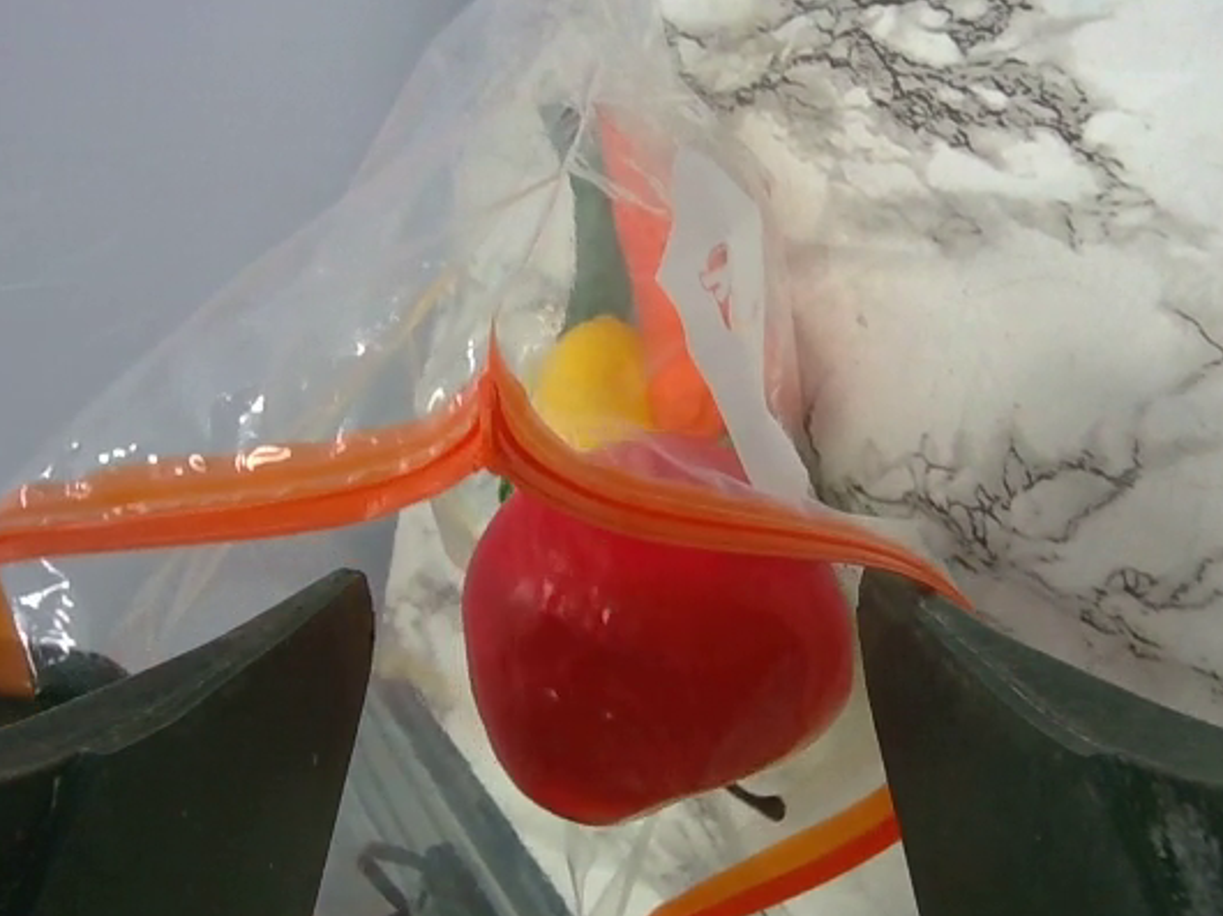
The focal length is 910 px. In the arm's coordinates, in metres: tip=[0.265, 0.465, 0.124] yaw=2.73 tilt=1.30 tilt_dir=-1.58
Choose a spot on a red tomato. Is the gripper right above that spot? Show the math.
Red tomato: pixel (640, 672)
Going straight down, the gripper lands at: (613, 590)
Gap right in the image ≈ 0.006 m
Gap up in the image ≈ -0.013 m
Image right, in the arm's axes = (cos(yaw), sin(yaw)) = (cos(2.73), sin(2.73)) = (-0.916, 0.400)
Image up, in the arm's axes = (-sin(yaw), cos(yaw)) = (-0.400, -0.916)
Move = gap right × image right + gap up × image up = 0.006 × (-0.916, 0.400) + (-0.013) × (-0.400, -0.916) = (0.000, 0.014) m
New position = tip + move = (0.265, 0.465) + (0.000, 0.014) = (0.265, 0.479) m
Distance to move = √(0.000² + 0.014²) = 0.014 m
Lined up (within 0.02 m)? 0.014 < 0.02, so yes
